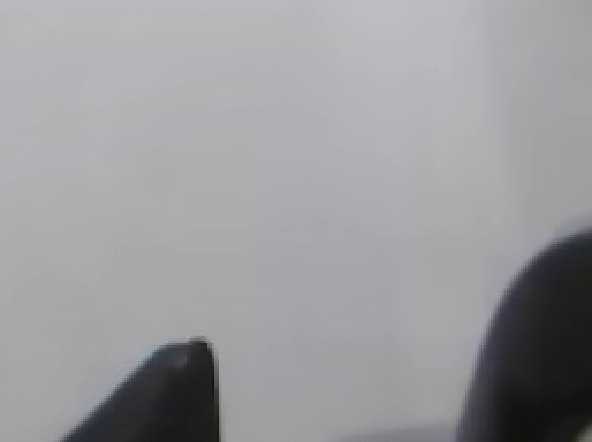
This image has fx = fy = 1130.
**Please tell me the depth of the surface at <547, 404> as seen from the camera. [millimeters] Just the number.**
91

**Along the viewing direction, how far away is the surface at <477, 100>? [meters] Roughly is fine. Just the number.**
0.22

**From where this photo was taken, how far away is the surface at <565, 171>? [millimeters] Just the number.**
204

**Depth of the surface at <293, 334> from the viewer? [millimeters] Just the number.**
178

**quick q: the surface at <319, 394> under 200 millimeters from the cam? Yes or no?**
Yes

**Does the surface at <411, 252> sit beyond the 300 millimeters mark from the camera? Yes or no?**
No

